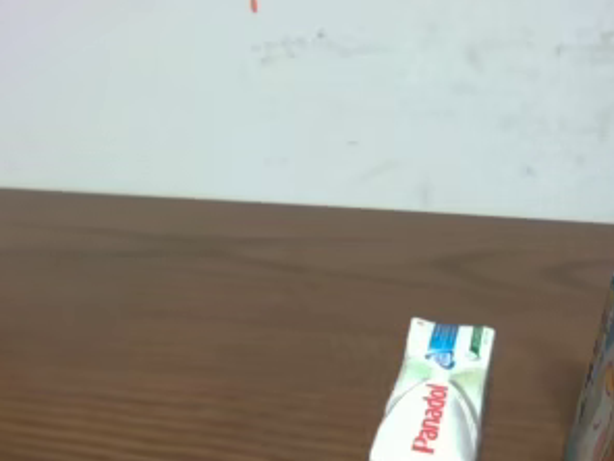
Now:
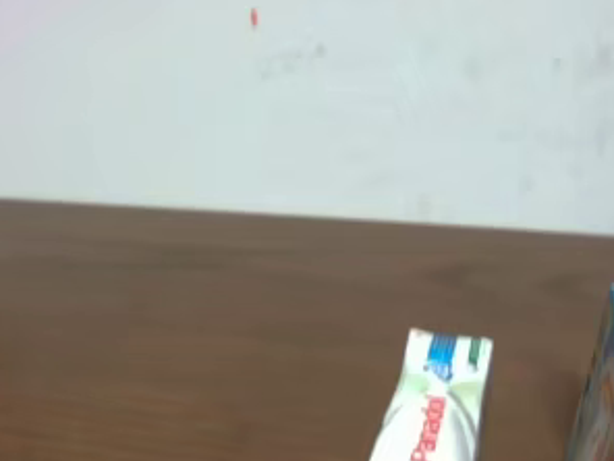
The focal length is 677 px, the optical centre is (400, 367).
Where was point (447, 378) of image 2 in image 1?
[448, 367]
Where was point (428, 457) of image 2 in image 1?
[430, 445]
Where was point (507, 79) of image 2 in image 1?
[508, 67]
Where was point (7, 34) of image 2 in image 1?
[5, 22]
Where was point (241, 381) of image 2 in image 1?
[242, 369]
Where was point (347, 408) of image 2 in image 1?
[348, 396]
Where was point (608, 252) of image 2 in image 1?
[610, 241]
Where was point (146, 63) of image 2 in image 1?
[145, 51]
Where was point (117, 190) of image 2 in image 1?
[117, 179]
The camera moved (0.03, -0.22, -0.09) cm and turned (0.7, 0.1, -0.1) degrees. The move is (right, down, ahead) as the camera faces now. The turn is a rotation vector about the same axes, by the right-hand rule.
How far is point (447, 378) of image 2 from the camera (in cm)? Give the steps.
In image 1: (448, 367)
Lens distortion: small
Without the rotation = (448, 367) rotated by (-0.7, -0.1, 0.1) degrees = (447, 375)
Disparity in y = 375 - 378 = -3 px, too small to triangulate
Depth ≈ 36.4 cm
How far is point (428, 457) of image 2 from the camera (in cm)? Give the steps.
In image 1: (430, 445)
Lens distortion: small
Without the rotation = (430, 445) rotated by (-0.7, -0.1, 0.1) degrees = (429, 453)
Disparity in y = 453 - 457 = -4 px, too small to triangulate
Depth ≈ 31.5 cm
